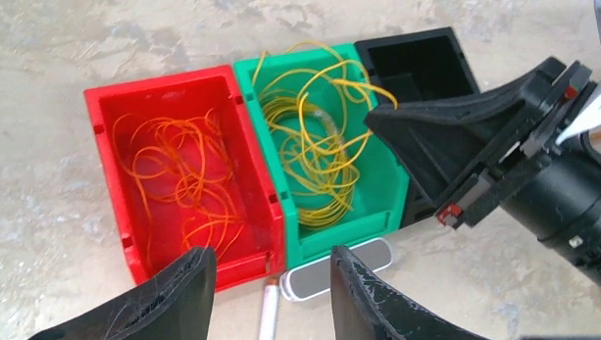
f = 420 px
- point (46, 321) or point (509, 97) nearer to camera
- point (509, 97)
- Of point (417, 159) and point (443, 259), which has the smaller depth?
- point (417, 159)
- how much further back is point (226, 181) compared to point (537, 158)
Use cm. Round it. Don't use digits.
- twenty centimetres
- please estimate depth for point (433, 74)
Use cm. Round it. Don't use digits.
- forty-eight centimetres
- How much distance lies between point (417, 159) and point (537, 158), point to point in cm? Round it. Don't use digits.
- nine centimetres
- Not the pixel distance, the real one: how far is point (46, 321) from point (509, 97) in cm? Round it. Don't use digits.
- thirty-seven centimetres
